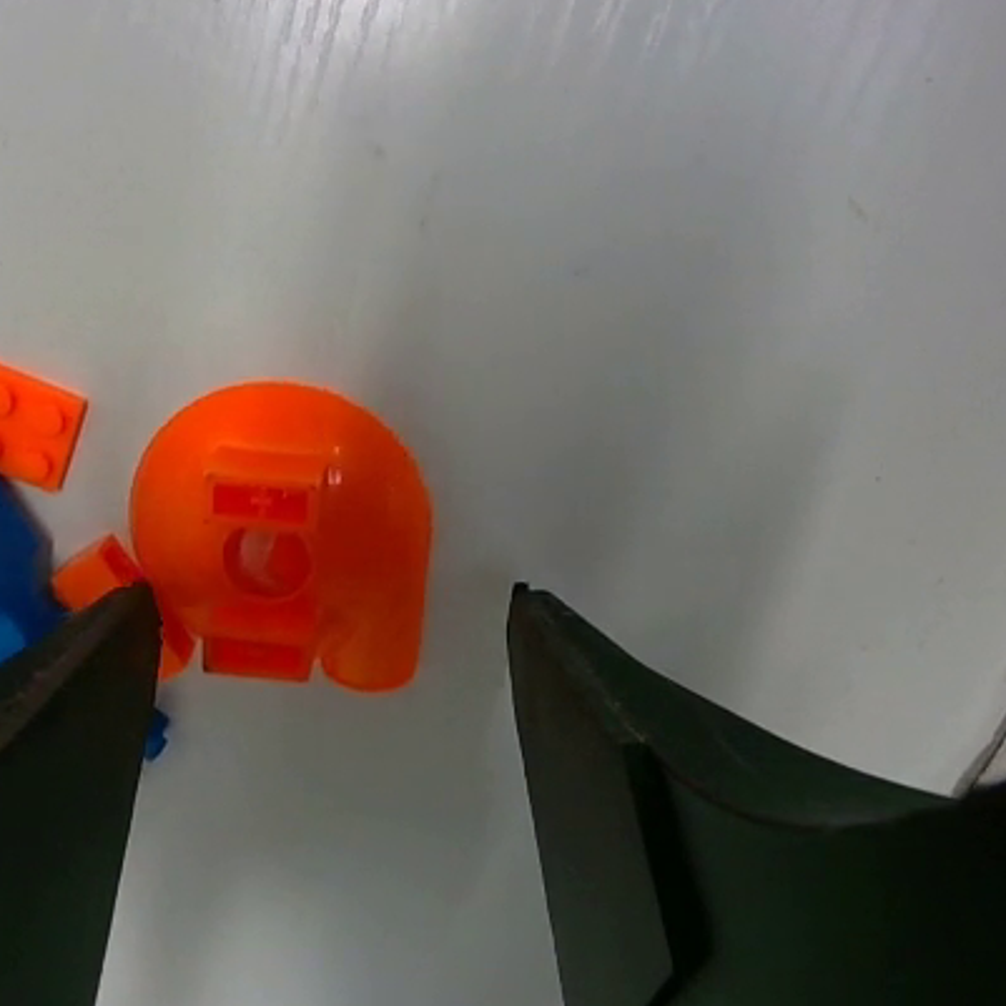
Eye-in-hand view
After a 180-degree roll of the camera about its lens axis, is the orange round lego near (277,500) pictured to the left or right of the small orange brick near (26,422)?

Left

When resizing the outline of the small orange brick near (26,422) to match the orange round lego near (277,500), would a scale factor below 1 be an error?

Yes

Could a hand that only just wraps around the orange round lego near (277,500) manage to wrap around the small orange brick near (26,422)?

Yes

